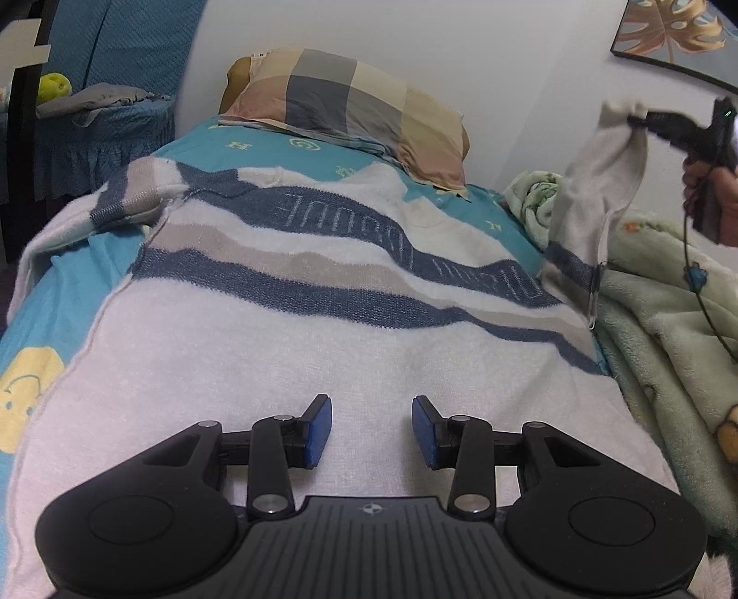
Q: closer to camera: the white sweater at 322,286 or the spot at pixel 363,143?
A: the white sweater at 322,286
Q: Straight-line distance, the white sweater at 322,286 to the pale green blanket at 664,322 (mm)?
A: approximately 448 mm
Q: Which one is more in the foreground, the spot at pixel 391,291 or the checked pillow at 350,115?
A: the spot at pixel 391,291
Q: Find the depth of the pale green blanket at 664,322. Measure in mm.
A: approximately 343 mm
